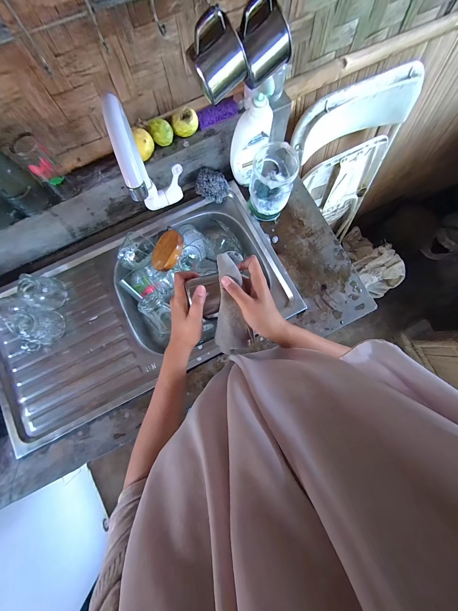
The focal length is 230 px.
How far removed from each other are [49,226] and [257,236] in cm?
50.4

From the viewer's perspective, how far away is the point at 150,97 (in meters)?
0.481

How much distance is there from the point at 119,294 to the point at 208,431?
0.486 m

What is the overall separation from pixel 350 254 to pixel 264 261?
0.911m

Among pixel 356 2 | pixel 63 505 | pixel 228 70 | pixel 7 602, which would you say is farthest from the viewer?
pixel 63 505

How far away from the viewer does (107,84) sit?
43.2cm

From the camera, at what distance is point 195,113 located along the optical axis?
490mm

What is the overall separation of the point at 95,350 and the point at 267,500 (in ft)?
1.794

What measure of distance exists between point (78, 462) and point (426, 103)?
1.587m

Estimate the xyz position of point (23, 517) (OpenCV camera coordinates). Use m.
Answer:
(-0.833, 0.859, 0.924)

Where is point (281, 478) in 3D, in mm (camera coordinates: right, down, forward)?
(36, 119, 157)

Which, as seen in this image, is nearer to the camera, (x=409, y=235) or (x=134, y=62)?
(x=134, y=62)

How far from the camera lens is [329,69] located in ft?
1.931

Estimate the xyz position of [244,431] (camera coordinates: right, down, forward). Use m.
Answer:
(0.013, 0.106, 0.191)

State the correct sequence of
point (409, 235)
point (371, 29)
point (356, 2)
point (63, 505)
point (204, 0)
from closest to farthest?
point (204, 0) < point (356, 2) < point (371, 29) < point (63, 505) < point (409, 235)

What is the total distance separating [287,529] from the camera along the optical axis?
0.136m

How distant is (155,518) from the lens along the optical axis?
193 millimetres

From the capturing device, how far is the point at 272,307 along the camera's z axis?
0.342m

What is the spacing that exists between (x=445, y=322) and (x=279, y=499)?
2.026 m

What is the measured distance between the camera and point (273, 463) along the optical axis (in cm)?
16.5

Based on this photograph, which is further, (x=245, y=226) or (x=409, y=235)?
(x=409, y=235)

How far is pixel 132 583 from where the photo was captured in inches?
6.20

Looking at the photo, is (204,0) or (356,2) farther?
(356,2)
